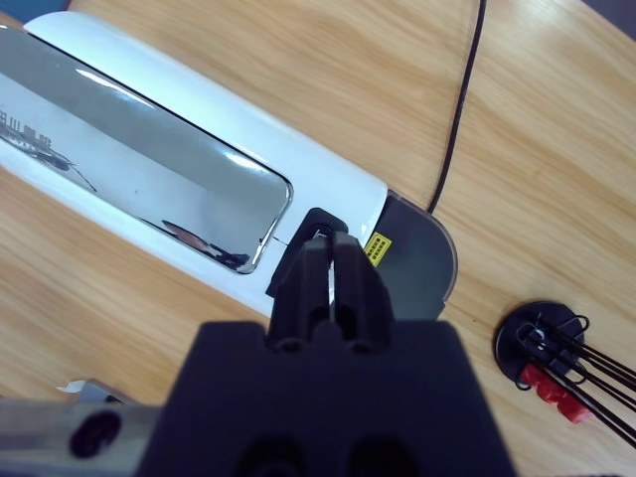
Question: I need to know which of the spot at (14, 371) and the spot at (505, 94) is farther from the camera.
Answer: the spot at (14, 371)

Question: Tell me the distance between the spot at (14, 371) and the spot at (479, 336). A rough figure will do.
Answer: 62 centimetres

Question: Camera distance of the spot at (109, 105)? A rough figure will do.
Answer: 13 centimetres

Question: Say the depth of the spot at (249, 176). A rough figure will do.
Answer: 13 centimetres

Question: What is the direct line distance between the spot at (249, 176) and the spot at (22, 334)? A rough figure will do.
Answer: 46 centimetres

Question: I'm wondering how far the spot at (353, 177) is from the spot at (505, 94). A rough figure will do.
Answer: 29 centimetres

Question: Tell me the distance from the viewpoint to the spot at (22, 334). A rough figure will do.
Answer: 38 centimetres

Question: Along the viewing direction, how far away is the spot at (479, 336)? A rough figure will do.
Answer: 37 centimetres

